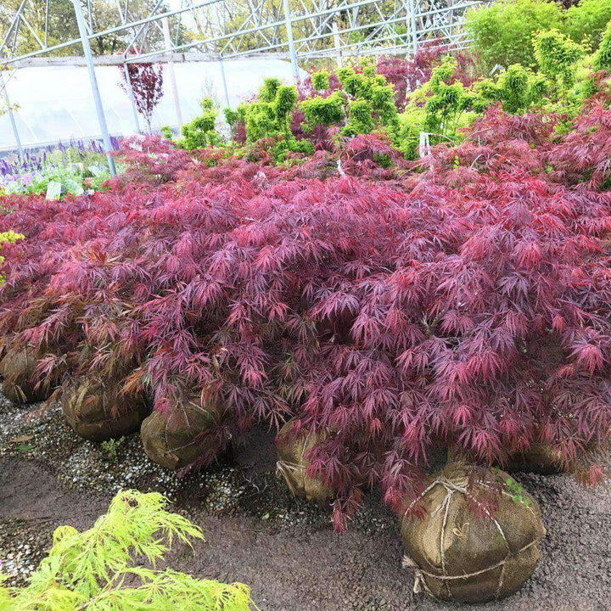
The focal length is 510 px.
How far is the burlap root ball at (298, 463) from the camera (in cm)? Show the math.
Endpoints: (292, 419), (320, 502)
Actual size: about 41.2 cm
Size in the image = sqrt((320 - 292)^2 + (502 - 419)^2) = 88 px
Depth = focal length * actual size / size in the image = 510 * 41.2 / 88 = 238.8 cm
